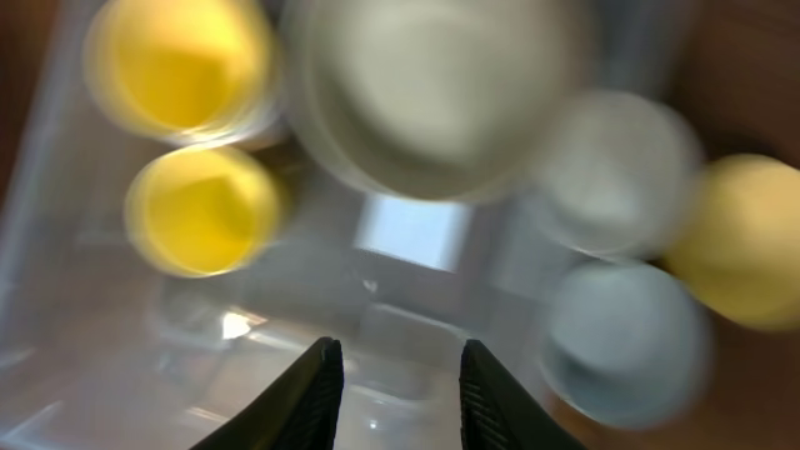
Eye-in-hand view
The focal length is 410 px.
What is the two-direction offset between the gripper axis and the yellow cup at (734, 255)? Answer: right 287 millimeters, down 96 millimeters
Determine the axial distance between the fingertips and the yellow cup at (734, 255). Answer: 230 millimeters
